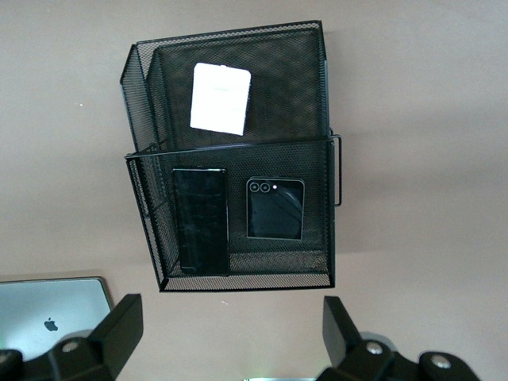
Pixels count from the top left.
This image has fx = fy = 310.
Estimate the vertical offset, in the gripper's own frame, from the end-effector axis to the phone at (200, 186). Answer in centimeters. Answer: You'd move 4.0 centimeters up.
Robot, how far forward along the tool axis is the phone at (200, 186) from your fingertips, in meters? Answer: About 0.229 meters, forward only.
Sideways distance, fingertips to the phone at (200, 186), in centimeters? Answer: 5.7 centimeters to the left or so.
